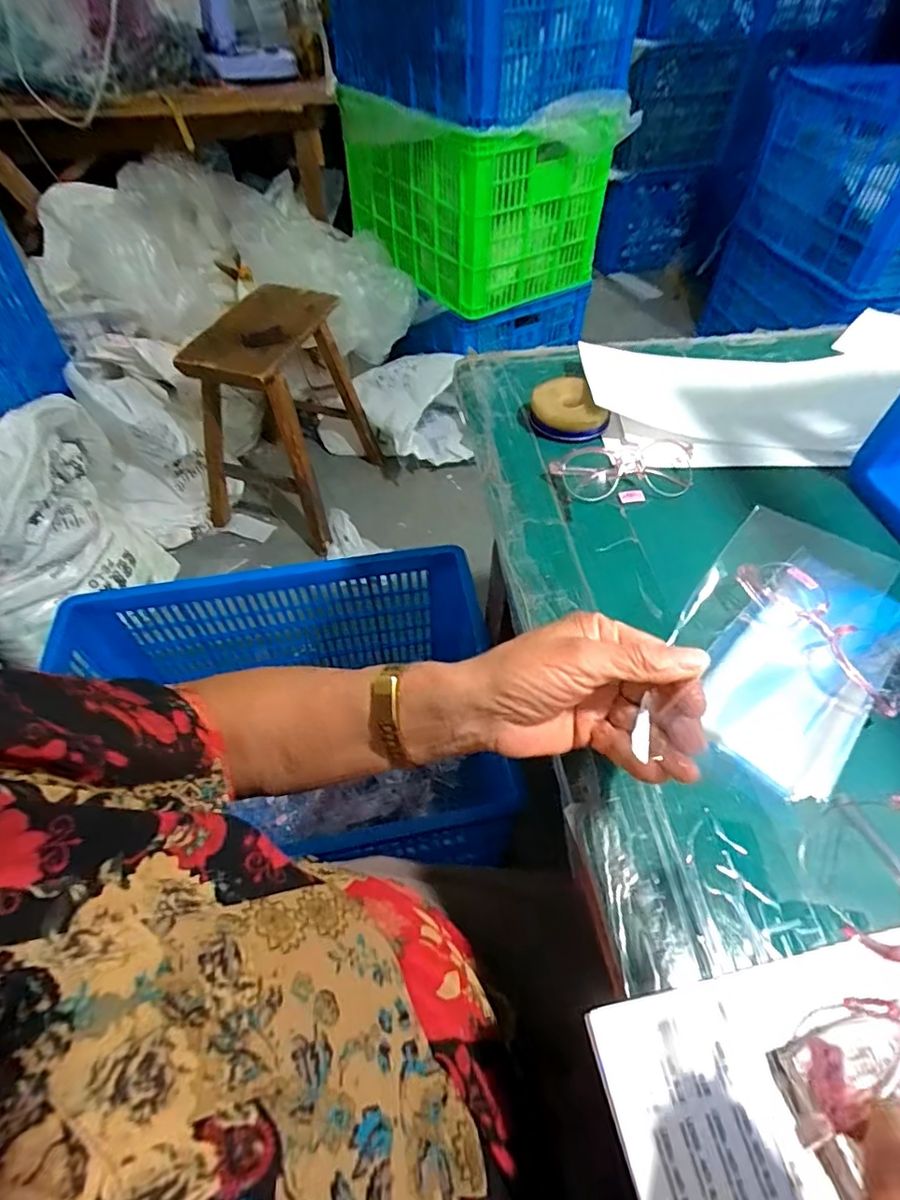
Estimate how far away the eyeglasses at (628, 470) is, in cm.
47.8
